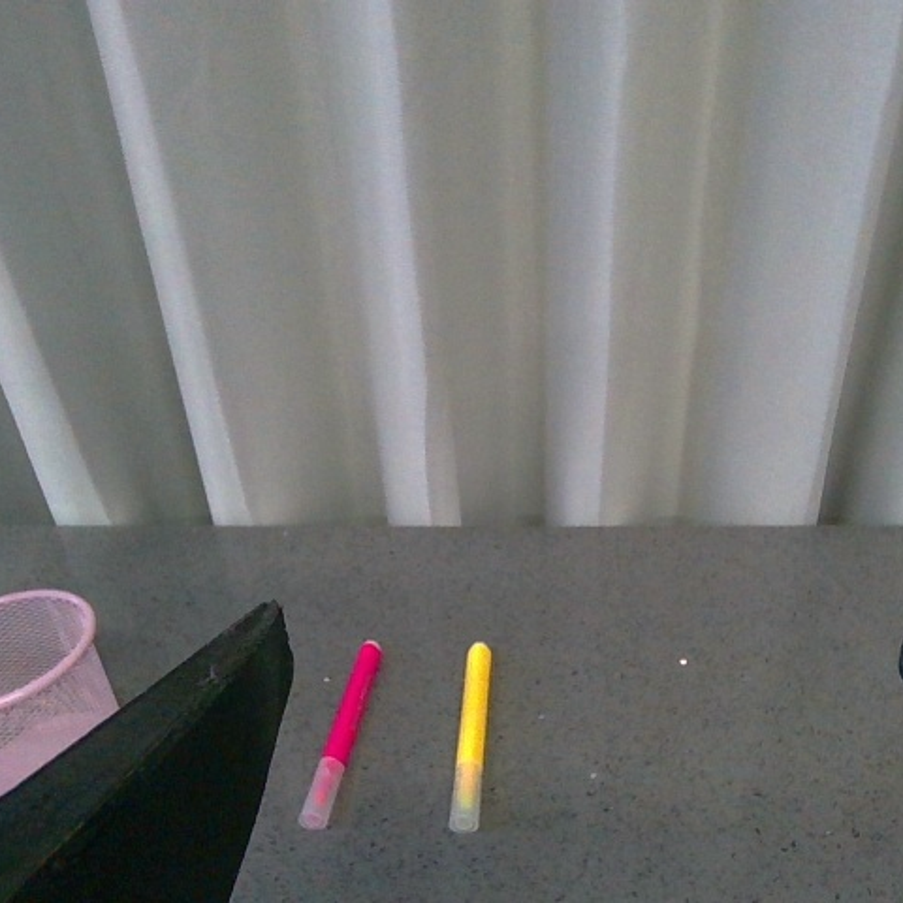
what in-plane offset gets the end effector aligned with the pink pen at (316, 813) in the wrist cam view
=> left 11.9cm / down 29.2cm
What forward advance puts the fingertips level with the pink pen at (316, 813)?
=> 17.3cm
